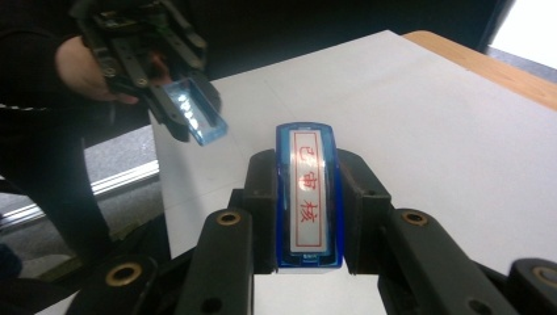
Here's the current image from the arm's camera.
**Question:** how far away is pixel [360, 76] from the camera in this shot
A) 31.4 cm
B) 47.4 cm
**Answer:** B)

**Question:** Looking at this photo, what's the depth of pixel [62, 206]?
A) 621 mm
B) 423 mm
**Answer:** B)

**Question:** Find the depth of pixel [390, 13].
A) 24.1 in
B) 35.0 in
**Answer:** B)

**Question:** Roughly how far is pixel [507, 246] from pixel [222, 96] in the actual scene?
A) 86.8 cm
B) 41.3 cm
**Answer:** B)

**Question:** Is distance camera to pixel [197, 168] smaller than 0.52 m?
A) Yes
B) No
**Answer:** A)

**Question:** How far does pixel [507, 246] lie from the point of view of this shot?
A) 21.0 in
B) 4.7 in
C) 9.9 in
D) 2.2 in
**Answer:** C)

